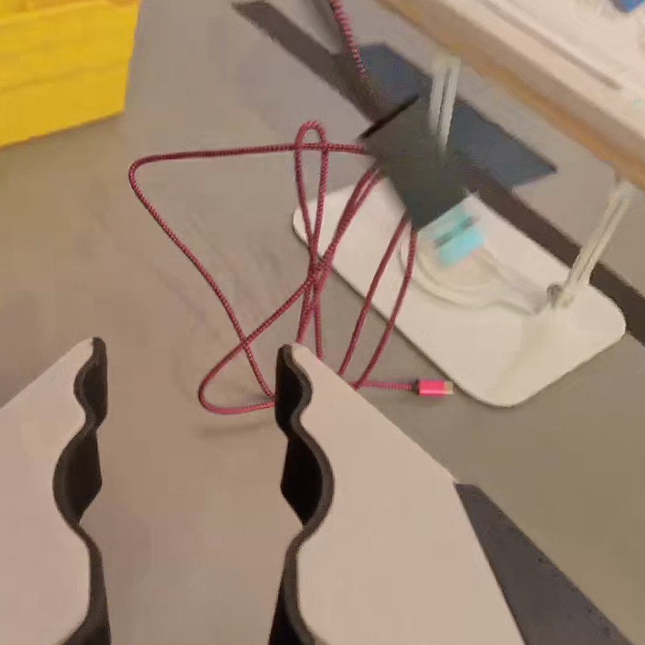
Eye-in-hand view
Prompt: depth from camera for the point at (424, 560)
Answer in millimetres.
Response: 81 mm

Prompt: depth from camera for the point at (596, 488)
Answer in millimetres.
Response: 422 mm

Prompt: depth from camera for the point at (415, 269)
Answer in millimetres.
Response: 513 mm

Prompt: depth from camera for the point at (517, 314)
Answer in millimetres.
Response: 511 mm

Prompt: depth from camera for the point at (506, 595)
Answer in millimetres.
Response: 78 mm

